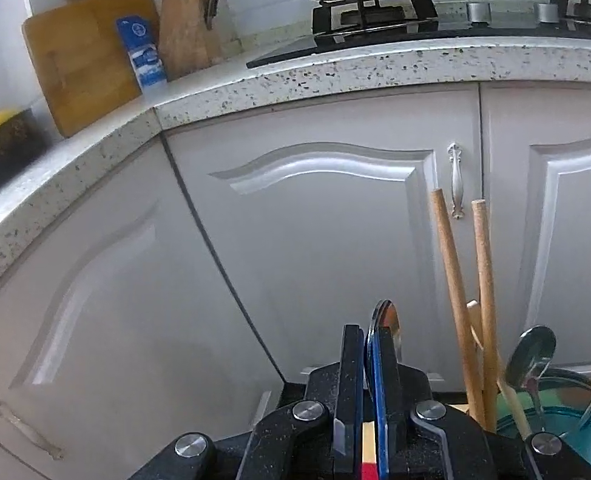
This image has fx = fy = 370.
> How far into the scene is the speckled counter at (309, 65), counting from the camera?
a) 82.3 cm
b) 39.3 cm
b) 39.3 cm
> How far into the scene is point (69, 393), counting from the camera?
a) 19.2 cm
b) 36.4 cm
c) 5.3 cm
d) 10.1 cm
b) 36.4 cm
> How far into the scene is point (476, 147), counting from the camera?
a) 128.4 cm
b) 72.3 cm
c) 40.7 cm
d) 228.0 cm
c) 40.7 cm
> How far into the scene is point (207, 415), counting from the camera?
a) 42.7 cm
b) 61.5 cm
b) 61.5 cm
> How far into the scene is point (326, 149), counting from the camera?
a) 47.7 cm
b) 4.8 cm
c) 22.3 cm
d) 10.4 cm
a) 47.7 cm
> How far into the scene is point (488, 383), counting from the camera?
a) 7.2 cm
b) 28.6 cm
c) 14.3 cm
c) 14.3 cm
